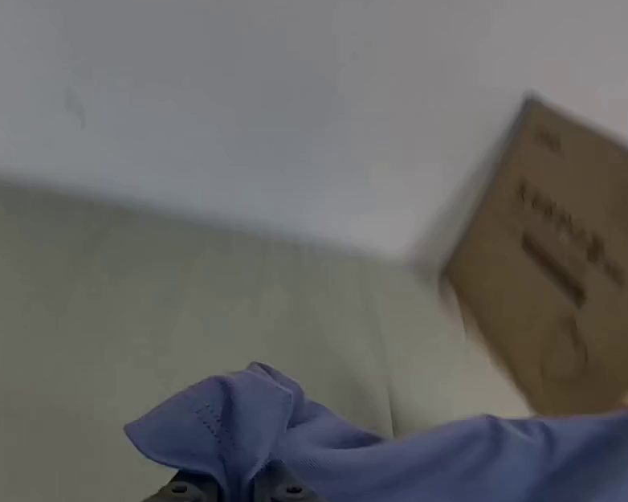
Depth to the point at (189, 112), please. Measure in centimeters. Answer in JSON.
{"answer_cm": 82.0}
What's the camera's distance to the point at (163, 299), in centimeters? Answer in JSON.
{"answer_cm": 63.2}
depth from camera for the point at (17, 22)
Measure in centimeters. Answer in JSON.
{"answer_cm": 63.7}
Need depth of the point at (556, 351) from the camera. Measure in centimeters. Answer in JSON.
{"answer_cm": 77.3}
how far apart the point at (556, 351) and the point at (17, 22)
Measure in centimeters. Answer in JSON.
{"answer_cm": 115.6}
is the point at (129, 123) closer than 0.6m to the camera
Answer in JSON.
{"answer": false}
